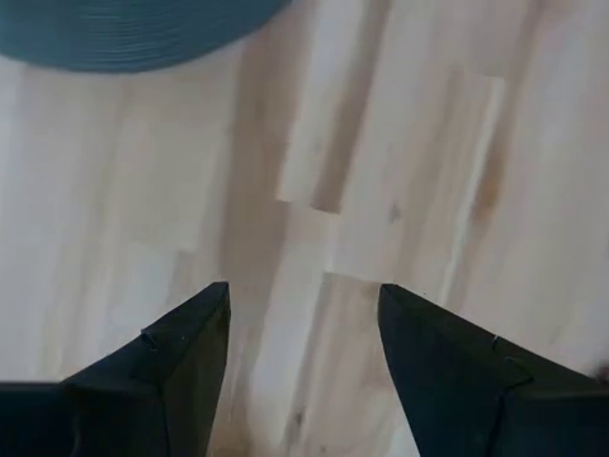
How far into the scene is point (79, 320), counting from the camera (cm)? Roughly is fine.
I'd say 27 cm.
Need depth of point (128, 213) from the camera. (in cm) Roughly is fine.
About 27 cm from the camera.
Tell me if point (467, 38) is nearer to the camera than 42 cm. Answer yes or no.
yes
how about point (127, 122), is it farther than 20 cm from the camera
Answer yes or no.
yes
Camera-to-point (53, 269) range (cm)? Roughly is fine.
26 cm from the camera.
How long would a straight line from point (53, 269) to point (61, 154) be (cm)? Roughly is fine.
Close to 8 cm.
